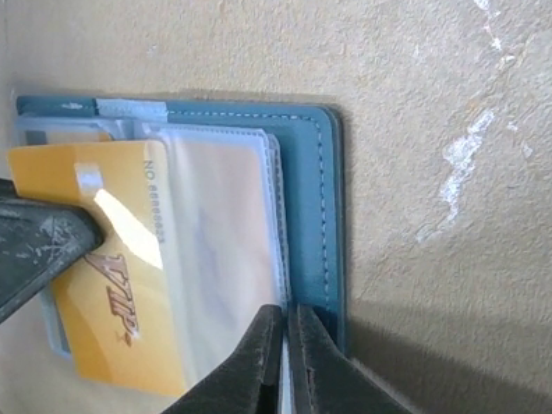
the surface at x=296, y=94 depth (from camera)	14 cm
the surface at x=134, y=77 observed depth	19 cm
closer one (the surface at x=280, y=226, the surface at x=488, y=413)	the surface at x=488, y=413
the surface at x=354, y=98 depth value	13 cm
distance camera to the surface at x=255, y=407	8 cm
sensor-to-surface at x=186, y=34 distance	16 cm
